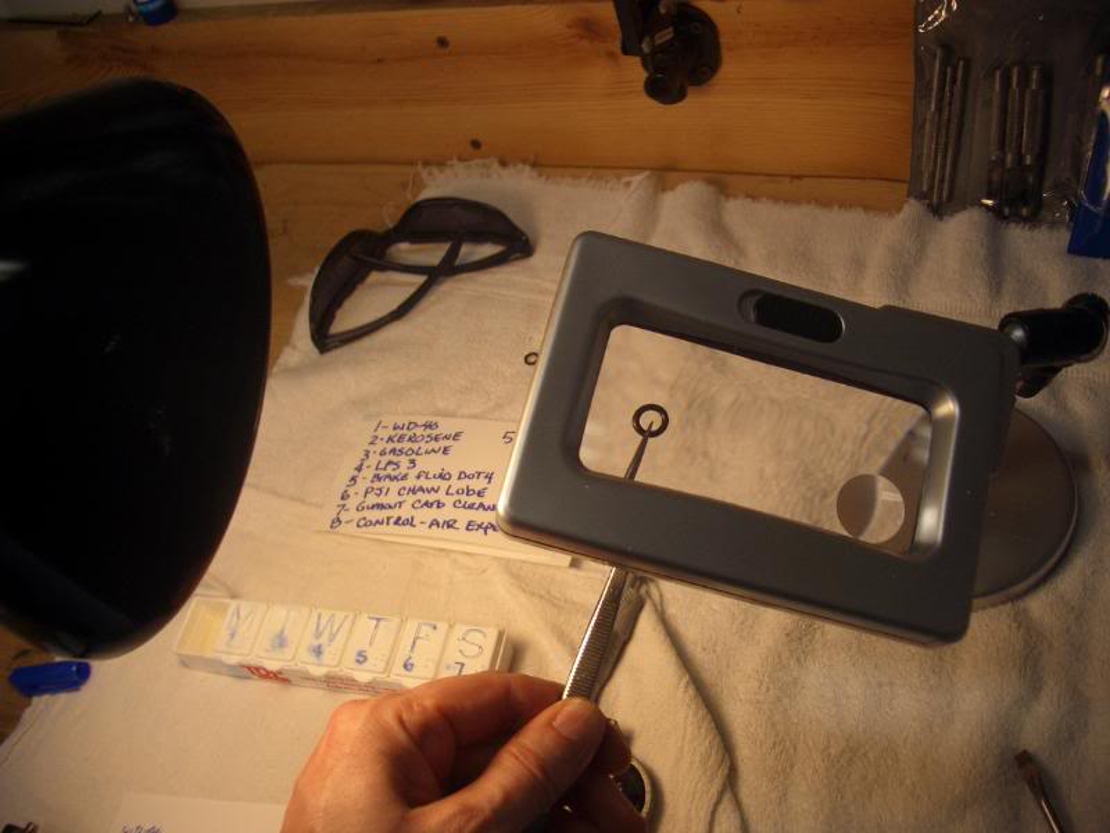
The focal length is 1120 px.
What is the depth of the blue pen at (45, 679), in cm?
51.6
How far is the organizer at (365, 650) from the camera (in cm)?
49.3
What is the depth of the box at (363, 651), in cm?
49.3
